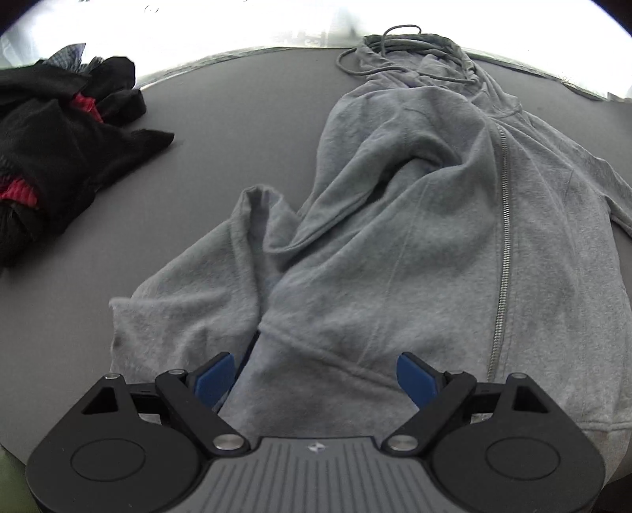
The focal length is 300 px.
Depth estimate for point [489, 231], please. It's about 0.226 m away.
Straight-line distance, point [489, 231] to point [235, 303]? Looks like 0.224 m.
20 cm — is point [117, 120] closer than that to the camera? No.
